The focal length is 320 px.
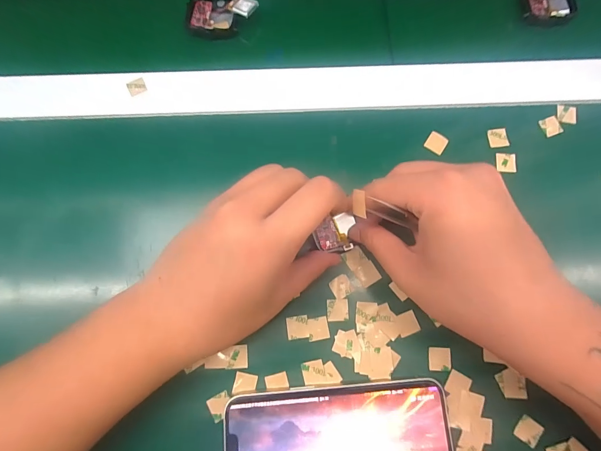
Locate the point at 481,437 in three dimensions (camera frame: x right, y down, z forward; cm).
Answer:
(12.1, 14.1, 21.5)

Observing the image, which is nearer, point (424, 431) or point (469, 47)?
point (424, 431)

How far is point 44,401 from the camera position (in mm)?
170

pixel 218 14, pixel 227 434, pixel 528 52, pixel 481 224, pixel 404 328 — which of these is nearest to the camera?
pixel 481 224

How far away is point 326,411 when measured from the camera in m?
0.210

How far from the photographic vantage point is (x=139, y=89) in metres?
0.269

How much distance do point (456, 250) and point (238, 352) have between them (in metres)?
0.159

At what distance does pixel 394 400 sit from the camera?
0.698ft

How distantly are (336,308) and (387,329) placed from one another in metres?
0.039

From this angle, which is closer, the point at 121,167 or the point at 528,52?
the point at 121,167

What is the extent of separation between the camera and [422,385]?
0.214m

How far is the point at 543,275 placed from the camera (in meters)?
0.154

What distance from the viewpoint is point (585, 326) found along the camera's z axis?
15.1 cm

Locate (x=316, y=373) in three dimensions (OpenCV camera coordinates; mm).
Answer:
(11, 103, 222)

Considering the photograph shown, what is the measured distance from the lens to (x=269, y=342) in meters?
0.227

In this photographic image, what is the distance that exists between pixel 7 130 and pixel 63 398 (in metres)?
0.487

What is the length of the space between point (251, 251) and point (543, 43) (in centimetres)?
94.9

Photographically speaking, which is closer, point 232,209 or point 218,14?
point 232,209

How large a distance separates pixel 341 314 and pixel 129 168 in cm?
65.1

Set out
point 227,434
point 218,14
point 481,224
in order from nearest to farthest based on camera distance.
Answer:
point 481,224 → point 227,434 → point 218,14

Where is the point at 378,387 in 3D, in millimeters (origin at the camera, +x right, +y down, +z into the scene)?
(52, 108, 215)

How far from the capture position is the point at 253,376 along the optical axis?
0.222m

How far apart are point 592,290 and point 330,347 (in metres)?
0.198
